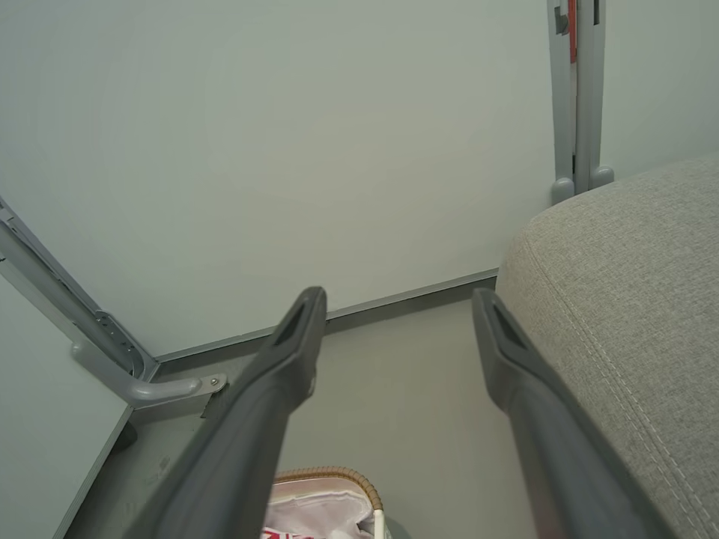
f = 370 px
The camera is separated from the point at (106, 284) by 78.2 centimetres.
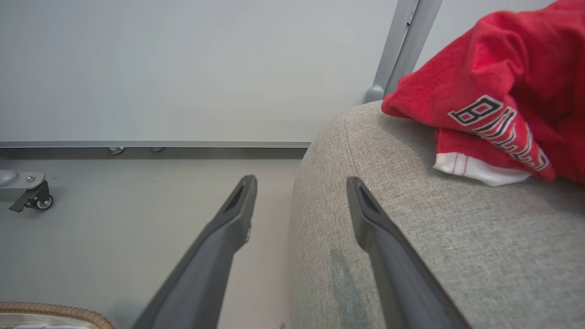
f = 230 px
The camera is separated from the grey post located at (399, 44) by 44.4 centimetres.
